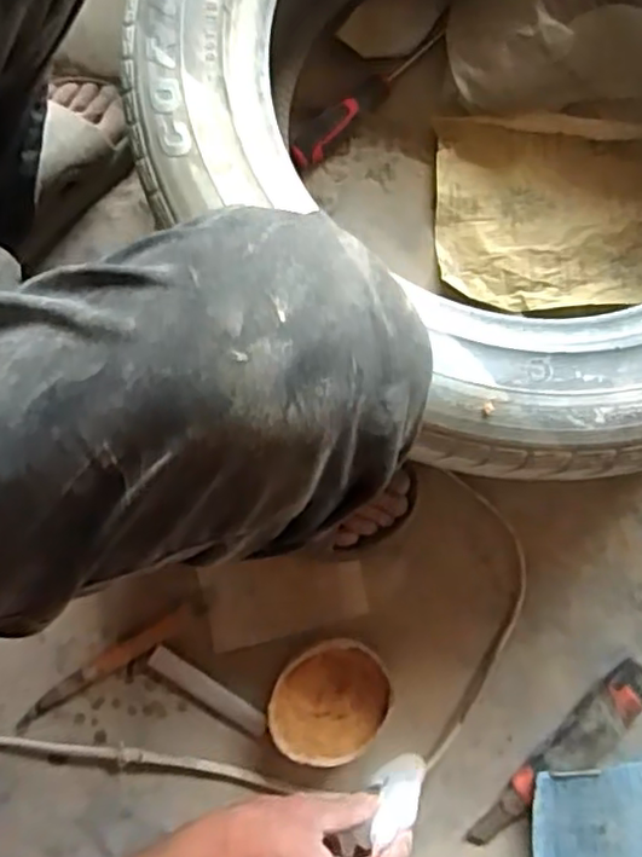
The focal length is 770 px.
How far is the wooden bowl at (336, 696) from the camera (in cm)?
63.7
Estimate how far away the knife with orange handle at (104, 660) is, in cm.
65.2
